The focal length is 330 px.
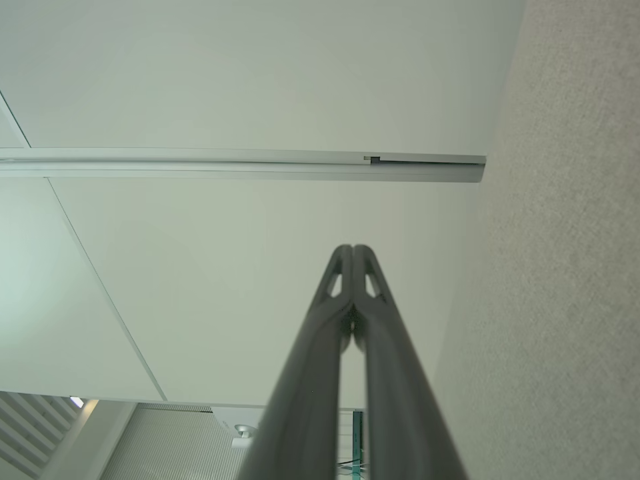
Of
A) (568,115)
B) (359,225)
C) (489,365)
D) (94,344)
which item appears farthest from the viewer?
(94,344)

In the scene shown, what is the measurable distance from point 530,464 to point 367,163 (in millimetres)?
590

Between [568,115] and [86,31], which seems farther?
[86,31]

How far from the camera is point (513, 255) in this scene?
0.278 m

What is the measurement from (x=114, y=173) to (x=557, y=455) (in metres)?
0.919

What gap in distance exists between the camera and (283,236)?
851 millimetres

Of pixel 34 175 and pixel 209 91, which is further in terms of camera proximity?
pixel 34 175

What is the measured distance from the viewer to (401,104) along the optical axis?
623mm

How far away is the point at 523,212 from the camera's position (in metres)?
0.259

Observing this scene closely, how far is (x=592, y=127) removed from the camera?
0.174 metres

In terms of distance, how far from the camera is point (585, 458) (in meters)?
0.175

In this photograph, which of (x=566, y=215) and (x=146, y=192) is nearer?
(x=566, y=215)

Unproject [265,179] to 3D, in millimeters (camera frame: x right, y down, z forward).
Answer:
(-124, -138, 761)

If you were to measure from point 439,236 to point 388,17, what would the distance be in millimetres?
484

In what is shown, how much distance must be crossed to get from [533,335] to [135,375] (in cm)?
143.9

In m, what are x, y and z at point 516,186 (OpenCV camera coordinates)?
(0.176, -0.049, 0.275)

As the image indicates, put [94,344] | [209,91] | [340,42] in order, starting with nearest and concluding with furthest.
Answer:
[340,42]
[209,91]
[94,344]

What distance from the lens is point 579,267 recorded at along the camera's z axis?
18.5 cm

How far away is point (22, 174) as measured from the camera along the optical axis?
32.18 inches

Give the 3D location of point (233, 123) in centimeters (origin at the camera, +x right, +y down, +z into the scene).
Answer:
(-17.8, -24.1, 69.4)

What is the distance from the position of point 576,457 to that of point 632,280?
0.405 ft

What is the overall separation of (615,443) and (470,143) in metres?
0.609

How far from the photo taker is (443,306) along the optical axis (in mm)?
930
